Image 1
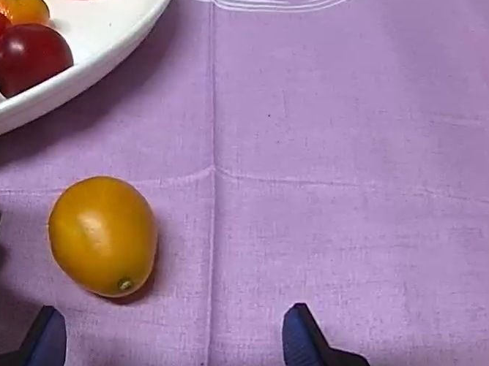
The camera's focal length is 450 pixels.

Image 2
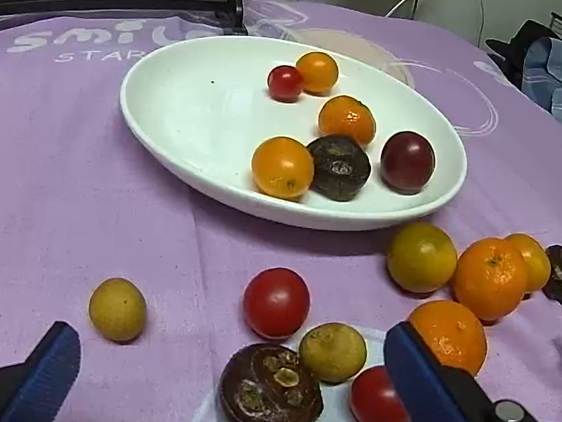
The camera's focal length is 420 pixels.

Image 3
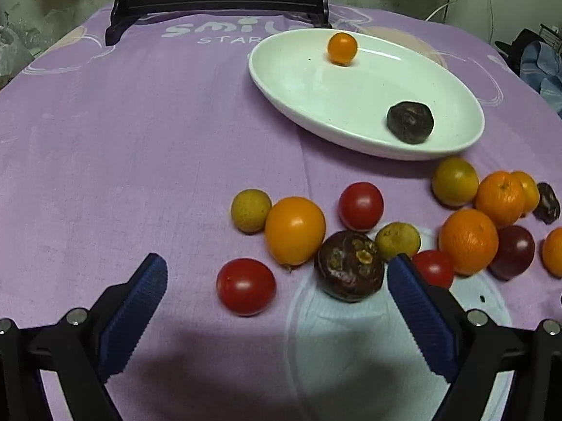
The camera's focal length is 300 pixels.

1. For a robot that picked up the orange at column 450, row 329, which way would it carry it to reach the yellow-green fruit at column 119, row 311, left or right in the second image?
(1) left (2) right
1
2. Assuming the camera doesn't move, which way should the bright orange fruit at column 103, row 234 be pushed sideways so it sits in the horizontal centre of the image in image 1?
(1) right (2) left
1
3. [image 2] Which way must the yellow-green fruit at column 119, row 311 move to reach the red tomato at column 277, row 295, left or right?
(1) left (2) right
2
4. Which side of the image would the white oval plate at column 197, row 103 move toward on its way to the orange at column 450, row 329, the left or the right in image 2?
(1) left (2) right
2
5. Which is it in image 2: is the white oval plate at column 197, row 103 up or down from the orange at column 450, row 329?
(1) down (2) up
2
